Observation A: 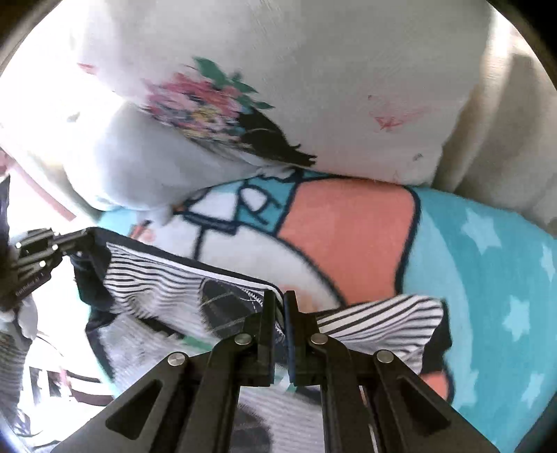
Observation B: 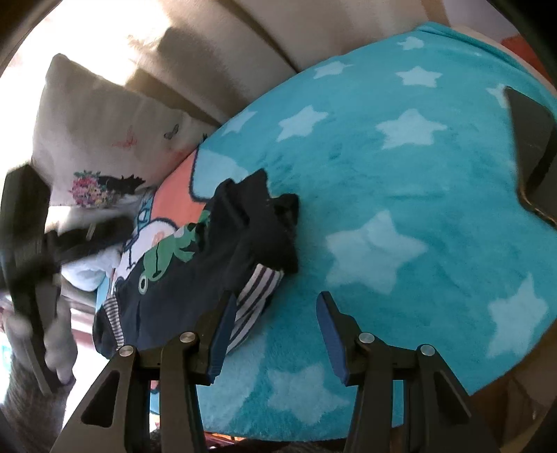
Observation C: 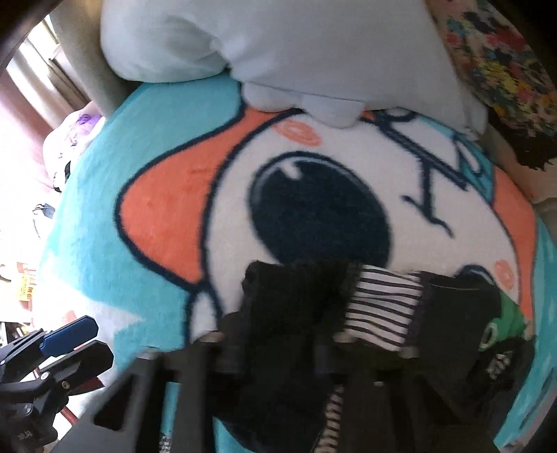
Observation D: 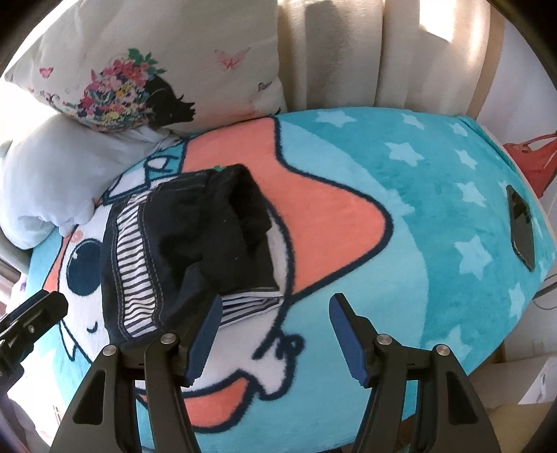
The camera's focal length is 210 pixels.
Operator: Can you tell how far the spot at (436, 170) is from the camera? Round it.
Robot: 0.23 metres
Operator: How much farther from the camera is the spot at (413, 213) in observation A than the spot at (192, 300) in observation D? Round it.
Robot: 0.05 metres
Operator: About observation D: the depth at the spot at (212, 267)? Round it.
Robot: 0.15 metres
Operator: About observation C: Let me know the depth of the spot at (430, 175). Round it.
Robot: 0.14 metres
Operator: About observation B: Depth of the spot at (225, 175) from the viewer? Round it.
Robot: 0.25 metres
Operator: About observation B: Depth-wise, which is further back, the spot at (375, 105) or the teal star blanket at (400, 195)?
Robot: The spot at (375, 105)
